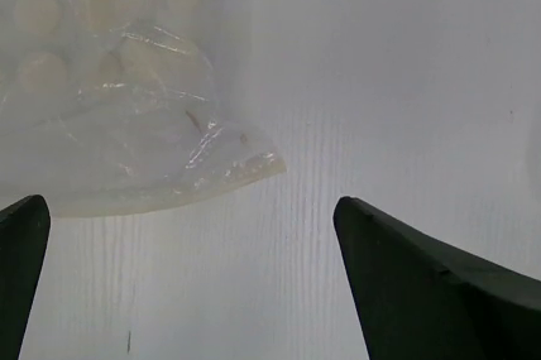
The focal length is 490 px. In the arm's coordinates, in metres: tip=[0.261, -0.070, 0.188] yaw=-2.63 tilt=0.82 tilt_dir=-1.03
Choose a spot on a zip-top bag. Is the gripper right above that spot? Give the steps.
Zip-top bag: pixel (37, 30)
Where the gripper would land: (204, 165)
Error right in the picture ≈ -0.112 m
Error up in the picture ≈ 0.088 m
Picture right, in the arm's axes = (cos(yaw), sin(yaw)) = (cos(-2.63), sin(-2.63)) = (-0.872, -0.490)
Picture up, in the arm's axes = (-sin(yaw), cos(yaw)) = (0.490, -0.872)
Move = error right × picture right + error up × picture up = -0.112 × (-0.872, -0.490) + 0.088 × (0.490, -0.872) = (0.141, -0.022) m
New position = tip + move = (0.261, -0.070) + (0.141, -0.022) = (0.402, -0.092) m
Distance to move = √(0.141² + (-0.022)²) = 0.143 m
Lined up (within 0.02 m)? 0.143 ≥ 0.02, so no
